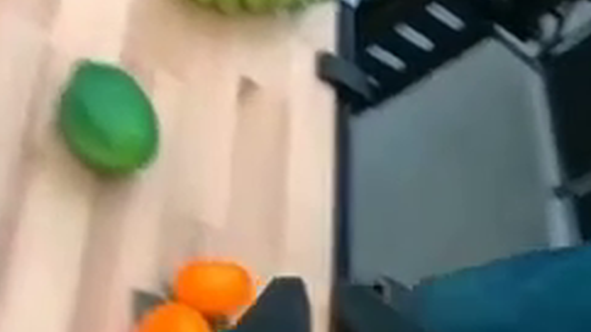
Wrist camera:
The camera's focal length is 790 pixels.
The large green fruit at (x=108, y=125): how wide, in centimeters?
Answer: 5.5 centimeters, roughly.
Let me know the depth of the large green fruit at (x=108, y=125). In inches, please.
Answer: Somewhere near 17.3 inches.
